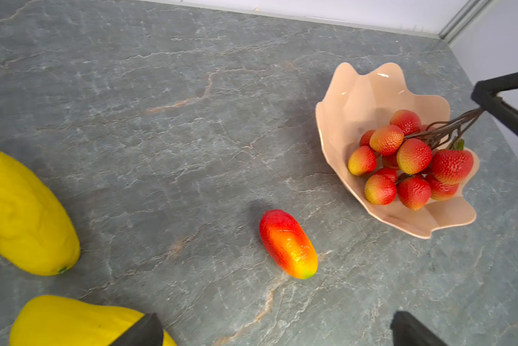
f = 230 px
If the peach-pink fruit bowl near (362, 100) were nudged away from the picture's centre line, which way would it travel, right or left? Right
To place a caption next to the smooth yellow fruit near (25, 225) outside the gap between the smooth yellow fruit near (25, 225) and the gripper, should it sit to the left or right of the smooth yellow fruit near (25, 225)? Left
